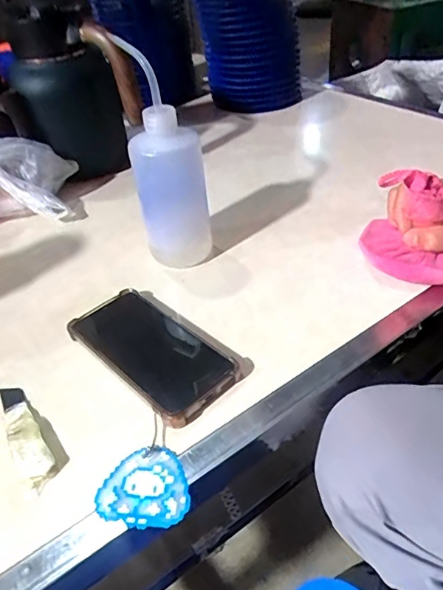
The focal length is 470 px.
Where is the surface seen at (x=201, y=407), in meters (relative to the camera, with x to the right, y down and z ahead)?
(-0.016, 0.089, 0.375)

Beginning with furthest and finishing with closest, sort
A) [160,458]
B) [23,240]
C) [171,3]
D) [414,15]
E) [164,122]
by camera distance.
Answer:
[414,15] > [171,3] > [23,240] > [164,122] > [160,458]

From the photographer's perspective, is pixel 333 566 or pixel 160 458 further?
pixel 333 566

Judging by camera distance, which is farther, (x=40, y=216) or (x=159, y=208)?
(x=40, y=216)

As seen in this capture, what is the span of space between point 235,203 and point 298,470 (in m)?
0.334

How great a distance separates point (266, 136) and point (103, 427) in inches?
21.23

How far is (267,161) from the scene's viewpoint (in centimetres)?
71.3

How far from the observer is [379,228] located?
50.3 centimetres

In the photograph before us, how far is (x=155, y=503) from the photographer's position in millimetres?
320

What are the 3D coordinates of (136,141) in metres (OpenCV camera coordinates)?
(-0.082, -0.147, 0.455)

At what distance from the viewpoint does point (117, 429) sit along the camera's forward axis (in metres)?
0.460

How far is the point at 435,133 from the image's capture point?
2.285 feet

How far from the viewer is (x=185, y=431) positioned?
36.7cm

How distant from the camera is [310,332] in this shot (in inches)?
17.08

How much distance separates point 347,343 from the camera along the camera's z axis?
42.0cm

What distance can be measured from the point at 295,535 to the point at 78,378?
0.501 metres

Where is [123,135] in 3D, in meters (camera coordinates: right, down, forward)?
(-0.159, -0.260, 0.773)

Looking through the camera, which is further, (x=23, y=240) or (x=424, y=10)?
(x=424, y=10)

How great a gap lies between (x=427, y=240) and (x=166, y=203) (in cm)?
25.5

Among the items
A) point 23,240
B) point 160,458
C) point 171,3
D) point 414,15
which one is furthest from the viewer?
point 414,15

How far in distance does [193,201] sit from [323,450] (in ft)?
0.892

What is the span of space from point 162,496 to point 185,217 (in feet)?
0.914

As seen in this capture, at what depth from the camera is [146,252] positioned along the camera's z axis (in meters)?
0.551
